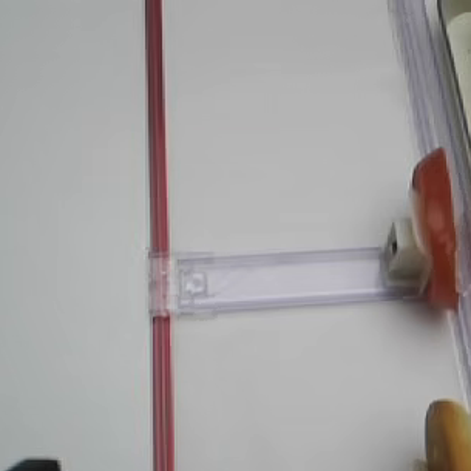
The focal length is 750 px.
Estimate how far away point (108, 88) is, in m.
0.48
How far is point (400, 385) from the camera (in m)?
0.41
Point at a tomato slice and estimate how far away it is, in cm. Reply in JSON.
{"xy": [431, 181], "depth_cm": 38.6}
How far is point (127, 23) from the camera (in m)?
0.50
